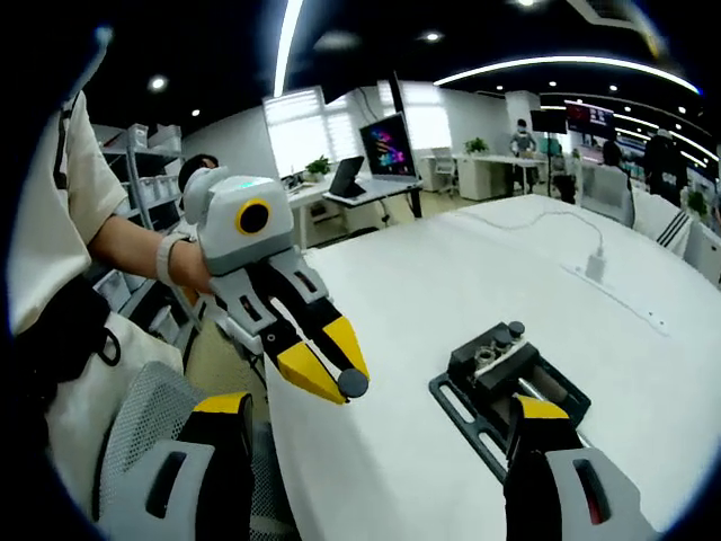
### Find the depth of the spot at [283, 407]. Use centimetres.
24.7 cm

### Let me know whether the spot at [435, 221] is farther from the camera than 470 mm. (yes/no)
yes

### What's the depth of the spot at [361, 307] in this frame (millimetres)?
396 mm

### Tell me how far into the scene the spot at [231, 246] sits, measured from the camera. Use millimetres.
145 mm

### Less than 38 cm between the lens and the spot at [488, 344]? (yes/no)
yes

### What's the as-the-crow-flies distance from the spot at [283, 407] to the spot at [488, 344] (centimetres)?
24.5 cm

